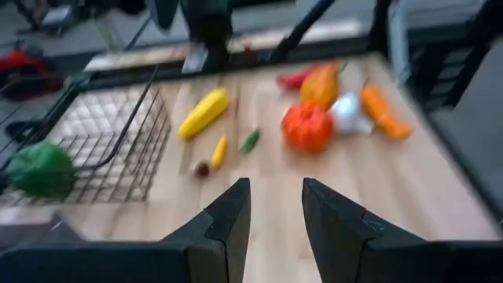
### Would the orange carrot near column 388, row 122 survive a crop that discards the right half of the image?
no

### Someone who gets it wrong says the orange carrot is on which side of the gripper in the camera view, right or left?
left

